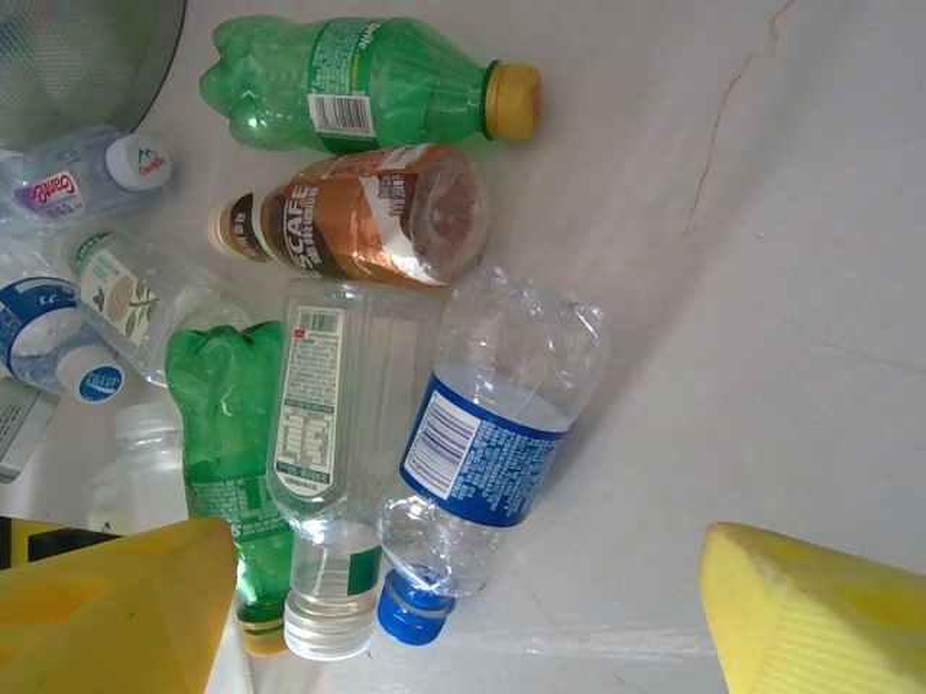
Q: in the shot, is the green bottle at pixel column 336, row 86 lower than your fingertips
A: No
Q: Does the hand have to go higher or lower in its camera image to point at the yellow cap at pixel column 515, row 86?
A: Up
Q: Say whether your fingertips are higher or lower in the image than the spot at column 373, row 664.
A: Higher
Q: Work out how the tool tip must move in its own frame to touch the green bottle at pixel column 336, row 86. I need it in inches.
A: 2.2in to the left, 2.5in up, 7.6in forward
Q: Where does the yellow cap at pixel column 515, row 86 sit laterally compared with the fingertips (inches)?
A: 0.8in to the right
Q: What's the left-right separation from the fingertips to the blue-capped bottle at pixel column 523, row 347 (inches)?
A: 0.8in to the right
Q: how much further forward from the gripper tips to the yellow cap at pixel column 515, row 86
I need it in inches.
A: Approx. 7.2in
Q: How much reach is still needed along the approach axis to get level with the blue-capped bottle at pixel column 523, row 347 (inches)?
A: Approx. 4.2in
